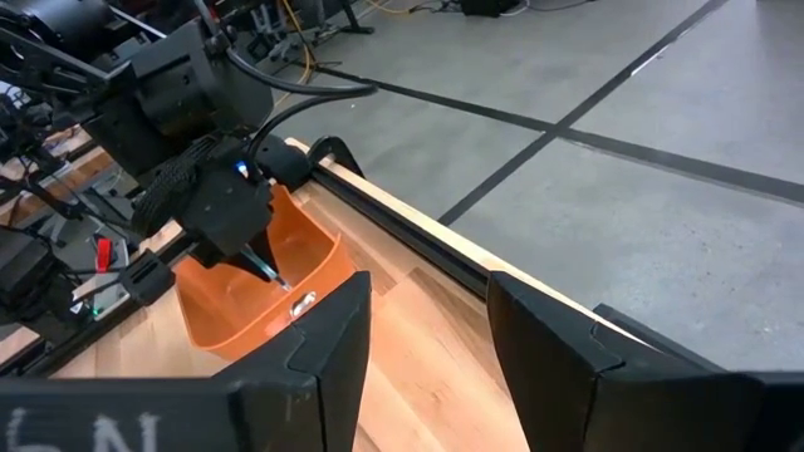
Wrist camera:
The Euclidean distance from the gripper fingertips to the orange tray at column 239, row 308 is 15.4in.
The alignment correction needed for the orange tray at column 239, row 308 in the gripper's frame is 7.3in to the left and 7.5in down.
